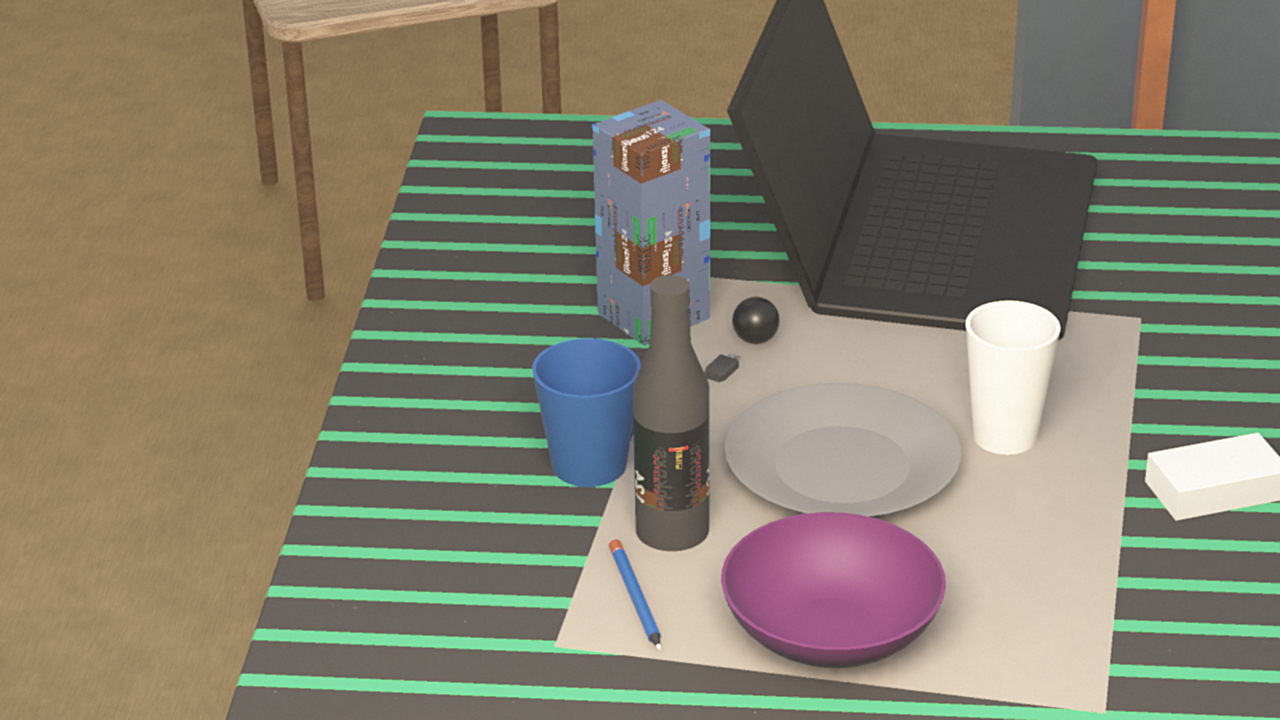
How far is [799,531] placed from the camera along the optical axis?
2.06m

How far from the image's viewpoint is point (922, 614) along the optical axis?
6.541ft

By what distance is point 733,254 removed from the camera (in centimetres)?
249.4

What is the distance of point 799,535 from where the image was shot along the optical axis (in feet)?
6.75

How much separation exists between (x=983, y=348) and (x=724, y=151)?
0.59 metres

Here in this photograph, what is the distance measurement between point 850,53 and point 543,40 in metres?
0.94

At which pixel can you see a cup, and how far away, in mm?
[587, 408], 2122 mm

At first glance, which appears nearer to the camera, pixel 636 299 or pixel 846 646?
pixel 846 646

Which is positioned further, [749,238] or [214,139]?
[214,139]

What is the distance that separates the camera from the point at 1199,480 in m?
2.12

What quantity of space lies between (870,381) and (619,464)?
263 mm

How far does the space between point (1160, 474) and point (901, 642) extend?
1.088 feet

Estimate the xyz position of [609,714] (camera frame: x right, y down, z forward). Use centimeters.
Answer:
(-2.2, 26.1, 193.7)

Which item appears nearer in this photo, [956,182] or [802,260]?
[802,260]

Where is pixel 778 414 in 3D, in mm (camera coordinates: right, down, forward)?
(118, 46, 2241)

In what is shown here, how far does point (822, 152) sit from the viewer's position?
250.0 cm

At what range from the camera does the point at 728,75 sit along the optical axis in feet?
15.03

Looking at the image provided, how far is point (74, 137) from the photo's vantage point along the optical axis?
442.3 centimetres
